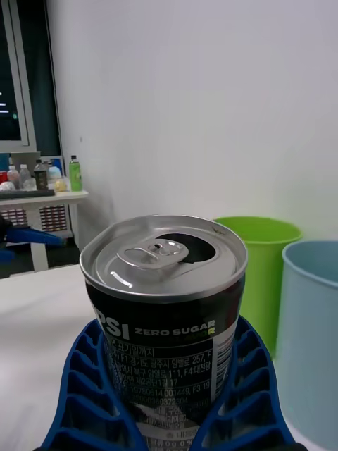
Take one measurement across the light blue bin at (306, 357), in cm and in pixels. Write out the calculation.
Physical span ≈ 25.4 cm
Edges: (306, 242), (306, 437)
Span in pixels = 437 − 242 = 195 px
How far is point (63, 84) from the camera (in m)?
2.636
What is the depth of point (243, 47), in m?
0.568
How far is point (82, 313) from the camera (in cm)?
62.7
